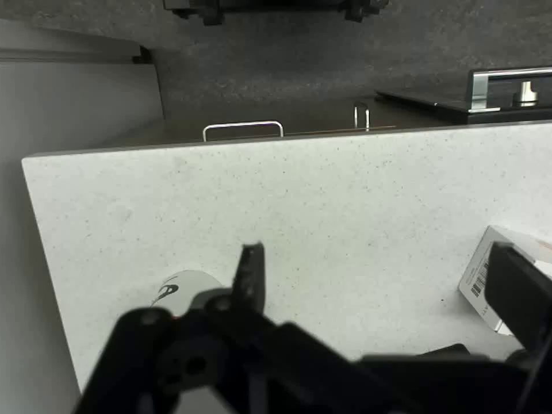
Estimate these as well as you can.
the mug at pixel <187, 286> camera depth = 46 centimeters
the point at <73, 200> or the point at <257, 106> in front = the point at <73, 200>
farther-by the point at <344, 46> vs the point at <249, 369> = 114 centimeters
